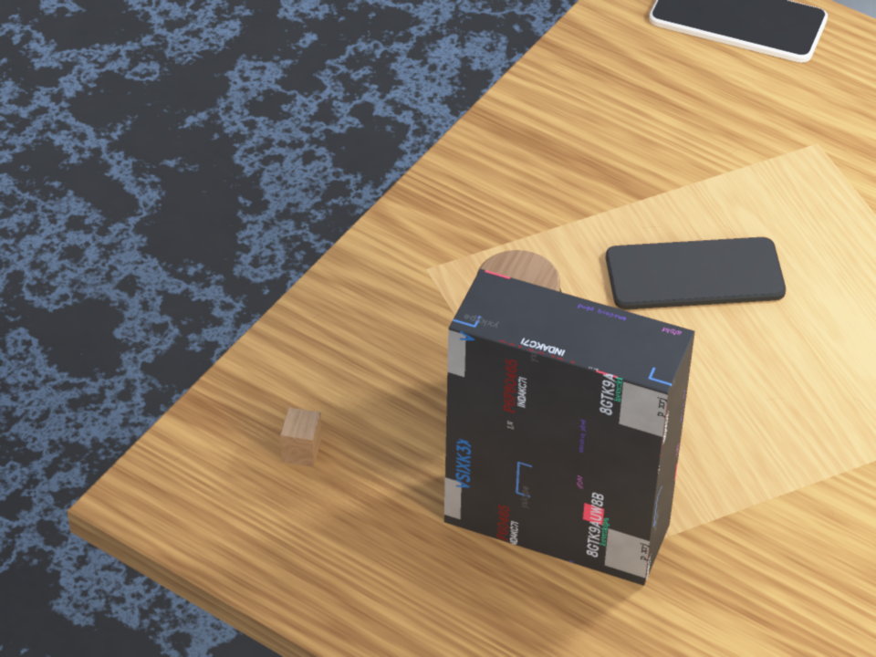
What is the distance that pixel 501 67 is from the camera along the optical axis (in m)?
3.15

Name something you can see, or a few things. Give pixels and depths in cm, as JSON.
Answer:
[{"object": "block", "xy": [300, 437], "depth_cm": 185.7}, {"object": "phone", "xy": [746, 24], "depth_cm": 222.4}]

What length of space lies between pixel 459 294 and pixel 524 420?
0.976ft

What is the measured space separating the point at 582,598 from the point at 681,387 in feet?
0.64

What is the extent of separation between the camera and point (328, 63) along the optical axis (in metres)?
3.15

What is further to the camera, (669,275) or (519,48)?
(519,48)

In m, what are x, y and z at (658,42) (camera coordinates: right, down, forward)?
(0.198, -0.257, 2.218)

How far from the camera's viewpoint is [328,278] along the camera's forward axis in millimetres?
2015

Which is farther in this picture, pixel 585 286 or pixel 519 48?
pixel 519 48

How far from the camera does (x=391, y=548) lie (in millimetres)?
1828

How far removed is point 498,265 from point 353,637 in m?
0.30

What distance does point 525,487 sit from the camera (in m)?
1.78

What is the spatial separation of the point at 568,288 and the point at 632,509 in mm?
308

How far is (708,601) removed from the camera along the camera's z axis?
1799 mm

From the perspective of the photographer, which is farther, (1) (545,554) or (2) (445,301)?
(2) (445,301)

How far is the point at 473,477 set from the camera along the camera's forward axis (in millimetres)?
1793

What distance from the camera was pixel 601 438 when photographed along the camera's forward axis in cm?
170.7

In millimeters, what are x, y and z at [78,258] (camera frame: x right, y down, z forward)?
(-424, -82, 2912)
